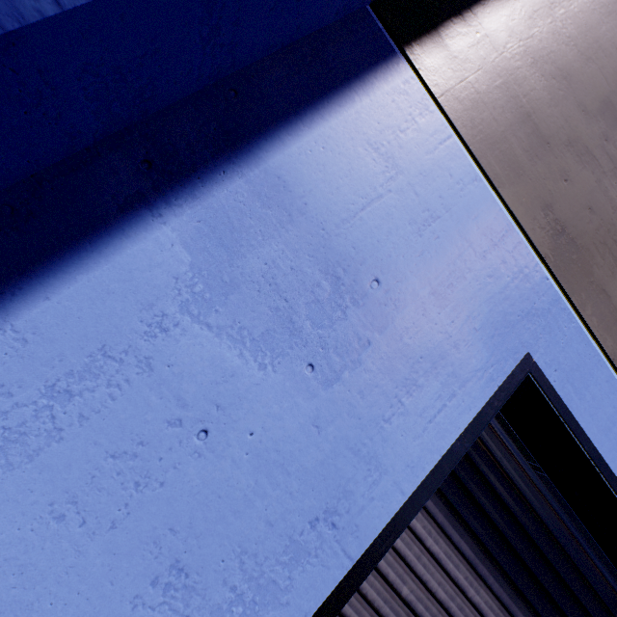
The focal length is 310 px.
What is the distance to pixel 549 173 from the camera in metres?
1.83

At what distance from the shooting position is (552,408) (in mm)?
1674

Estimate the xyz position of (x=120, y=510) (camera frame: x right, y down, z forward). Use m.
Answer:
(-0.65, 0.70, 1.07)

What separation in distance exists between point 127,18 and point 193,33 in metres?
0.24

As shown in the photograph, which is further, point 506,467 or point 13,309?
point 506,467

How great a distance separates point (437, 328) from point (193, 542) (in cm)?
135

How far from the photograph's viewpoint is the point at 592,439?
68.2 inches

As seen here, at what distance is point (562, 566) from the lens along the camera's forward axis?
2.01m

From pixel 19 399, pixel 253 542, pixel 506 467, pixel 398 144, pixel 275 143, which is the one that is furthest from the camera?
pixel 506 467

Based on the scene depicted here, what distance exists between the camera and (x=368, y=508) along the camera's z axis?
1.32m

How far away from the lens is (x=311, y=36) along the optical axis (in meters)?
1.46

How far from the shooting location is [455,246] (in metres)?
1.58

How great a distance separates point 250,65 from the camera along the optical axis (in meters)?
1.35

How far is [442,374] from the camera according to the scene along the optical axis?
1.49m

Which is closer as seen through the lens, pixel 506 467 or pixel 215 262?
pixel 215 262

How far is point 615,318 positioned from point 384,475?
5.77ft

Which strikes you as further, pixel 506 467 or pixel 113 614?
pixel 506 467

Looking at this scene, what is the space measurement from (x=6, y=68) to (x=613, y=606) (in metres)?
4.12

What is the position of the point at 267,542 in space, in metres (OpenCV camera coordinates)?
(-0.16, 0.91, 1.20)

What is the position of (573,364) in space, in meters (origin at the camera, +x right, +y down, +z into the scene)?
(1.50, 0.32, 1.74)

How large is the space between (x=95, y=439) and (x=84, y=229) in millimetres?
741

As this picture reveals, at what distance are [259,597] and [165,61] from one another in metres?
1.97

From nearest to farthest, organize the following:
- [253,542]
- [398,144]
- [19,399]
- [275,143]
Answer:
[19,399], [253,542], [275,143], [398,144]
